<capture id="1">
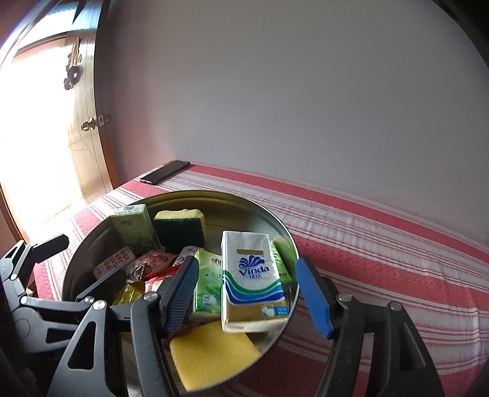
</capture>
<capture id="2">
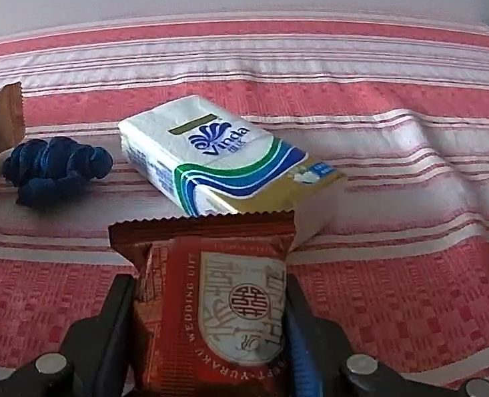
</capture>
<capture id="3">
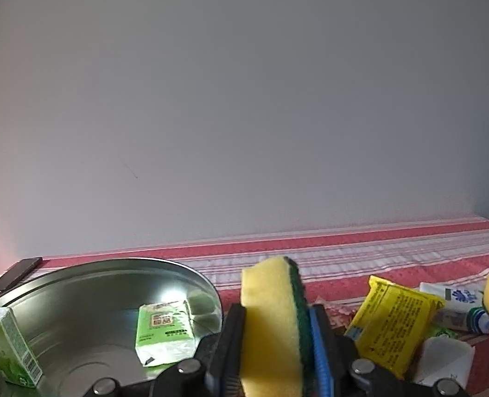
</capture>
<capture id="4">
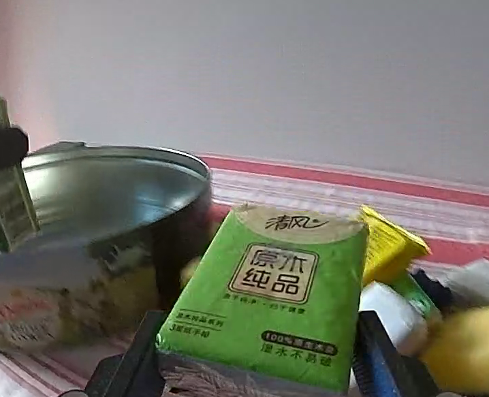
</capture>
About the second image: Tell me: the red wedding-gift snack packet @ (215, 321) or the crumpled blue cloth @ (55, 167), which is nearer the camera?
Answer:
the red wedding-gift snack packet
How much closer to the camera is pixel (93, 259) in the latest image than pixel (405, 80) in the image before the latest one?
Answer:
10.8 inches
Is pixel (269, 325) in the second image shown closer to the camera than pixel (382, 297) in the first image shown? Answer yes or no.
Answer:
yes
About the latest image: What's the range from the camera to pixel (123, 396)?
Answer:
~3.2 inches
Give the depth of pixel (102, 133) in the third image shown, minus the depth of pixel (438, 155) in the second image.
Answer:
11.1 inches
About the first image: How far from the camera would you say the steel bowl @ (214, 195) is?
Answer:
~10.4 inches
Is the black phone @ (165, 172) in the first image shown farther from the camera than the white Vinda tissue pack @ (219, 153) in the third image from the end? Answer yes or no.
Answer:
yes
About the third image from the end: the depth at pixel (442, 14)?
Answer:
~19.0 inches
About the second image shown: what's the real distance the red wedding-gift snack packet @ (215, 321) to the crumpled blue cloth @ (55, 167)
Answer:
~4.8 inches
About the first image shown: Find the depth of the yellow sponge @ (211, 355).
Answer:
~4.3 inches
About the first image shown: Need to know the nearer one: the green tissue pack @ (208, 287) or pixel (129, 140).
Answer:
the green tissue pack @ (208, 287)
